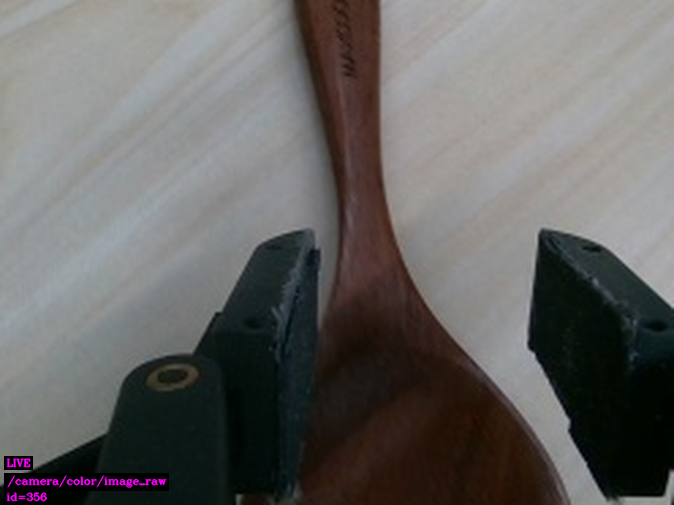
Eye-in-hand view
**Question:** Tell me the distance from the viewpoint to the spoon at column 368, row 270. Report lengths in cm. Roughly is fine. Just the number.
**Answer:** 13

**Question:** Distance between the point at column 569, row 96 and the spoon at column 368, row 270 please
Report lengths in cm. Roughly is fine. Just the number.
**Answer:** 8

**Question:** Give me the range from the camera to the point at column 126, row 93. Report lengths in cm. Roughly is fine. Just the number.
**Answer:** 15

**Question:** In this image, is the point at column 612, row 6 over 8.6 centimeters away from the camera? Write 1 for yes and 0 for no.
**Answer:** 1

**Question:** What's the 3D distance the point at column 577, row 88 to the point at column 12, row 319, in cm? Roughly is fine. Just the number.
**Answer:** 16

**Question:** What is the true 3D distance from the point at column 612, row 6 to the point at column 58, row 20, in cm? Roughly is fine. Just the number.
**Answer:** 16

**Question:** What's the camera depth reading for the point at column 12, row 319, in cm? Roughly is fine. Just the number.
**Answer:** 14

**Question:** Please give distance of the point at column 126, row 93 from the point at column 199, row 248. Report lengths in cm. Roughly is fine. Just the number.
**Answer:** 5

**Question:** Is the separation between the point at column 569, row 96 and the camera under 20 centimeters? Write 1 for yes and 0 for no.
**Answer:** 1

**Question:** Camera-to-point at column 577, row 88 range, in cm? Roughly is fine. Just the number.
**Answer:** 16

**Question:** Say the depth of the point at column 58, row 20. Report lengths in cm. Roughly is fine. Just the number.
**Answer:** 16

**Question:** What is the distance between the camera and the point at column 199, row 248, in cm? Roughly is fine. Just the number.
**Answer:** 15

